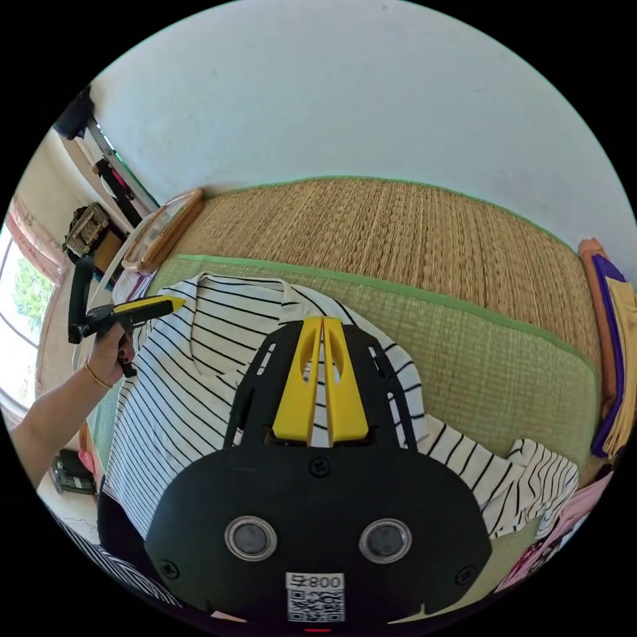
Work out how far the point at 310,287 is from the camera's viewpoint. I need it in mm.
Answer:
234 millimeters
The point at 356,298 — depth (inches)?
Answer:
8 inches
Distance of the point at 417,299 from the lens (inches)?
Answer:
8 inches
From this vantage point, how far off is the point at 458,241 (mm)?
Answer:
206 millimeters
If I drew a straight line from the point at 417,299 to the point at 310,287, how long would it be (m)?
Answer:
0.13 meters
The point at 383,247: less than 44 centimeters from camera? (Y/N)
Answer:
Y
